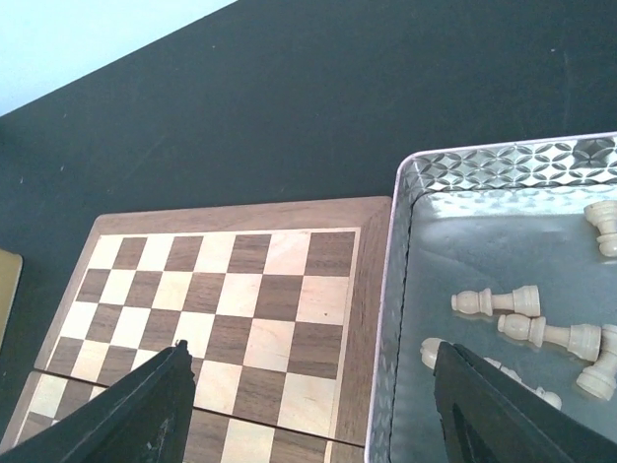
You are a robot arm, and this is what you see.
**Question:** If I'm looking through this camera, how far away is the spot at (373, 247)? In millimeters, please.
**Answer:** approximately 232 mm

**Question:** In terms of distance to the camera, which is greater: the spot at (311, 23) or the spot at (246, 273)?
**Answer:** the spot at (311, 23)

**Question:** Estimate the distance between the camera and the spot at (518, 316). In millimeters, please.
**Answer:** approximately 194 mm

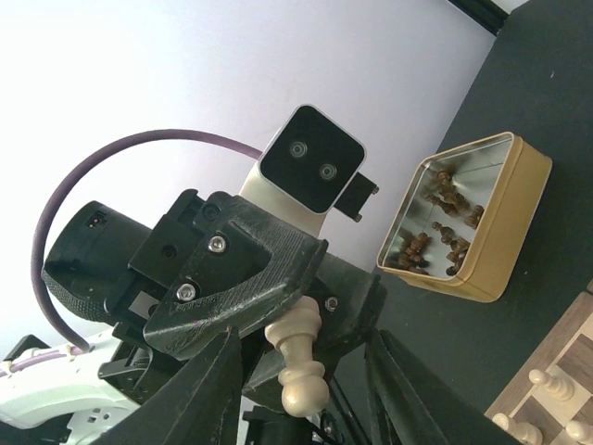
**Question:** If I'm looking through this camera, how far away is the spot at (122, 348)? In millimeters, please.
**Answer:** approximately 276 mm

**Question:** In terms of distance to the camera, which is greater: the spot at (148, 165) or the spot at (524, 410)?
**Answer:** the spot at (148, 165)

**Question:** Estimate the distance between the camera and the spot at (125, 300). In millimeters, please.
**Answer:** approximately 150 mm

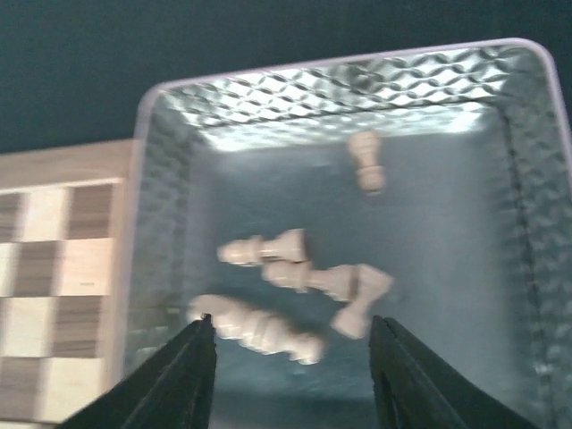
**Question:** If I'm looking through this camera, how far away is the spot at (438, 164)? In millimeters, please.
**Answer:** approximately 173 mm

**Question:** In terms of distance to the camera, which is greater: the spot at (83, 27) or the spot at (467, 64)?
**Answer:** the spot at (83, 27)

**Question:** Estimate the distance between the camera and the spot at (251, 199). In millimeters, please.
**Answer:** approximately 191 mm

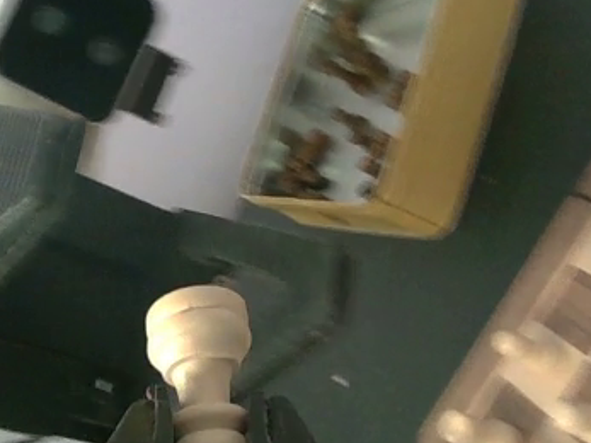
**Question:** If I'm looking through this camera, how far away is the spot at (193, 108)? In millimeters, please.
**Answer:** approximately 695 mm

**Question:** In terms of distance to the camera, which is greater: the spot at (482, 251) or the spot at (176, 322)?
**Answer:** the spot at (482, 251)

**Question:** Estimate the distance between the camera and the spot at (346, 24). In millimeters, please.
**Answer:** approximately 566 mm

